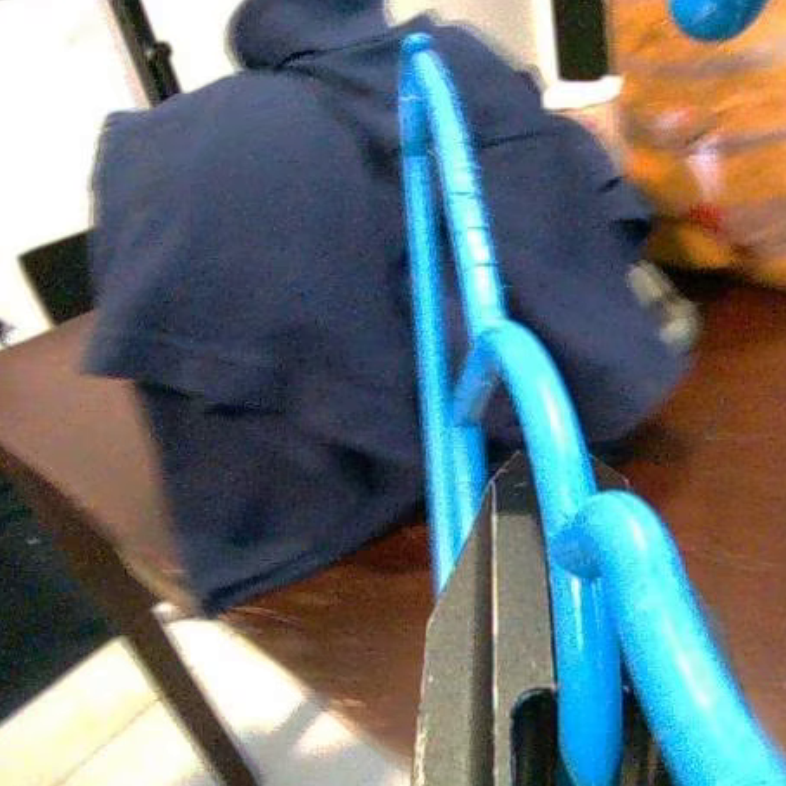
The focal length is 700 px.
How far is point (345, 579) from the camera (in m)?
0.298
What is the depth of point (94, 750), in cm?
92.7
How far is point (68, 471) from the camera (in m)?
0.393
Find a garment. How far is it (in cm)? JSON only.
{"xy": [250, 241], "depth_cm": 30.8}
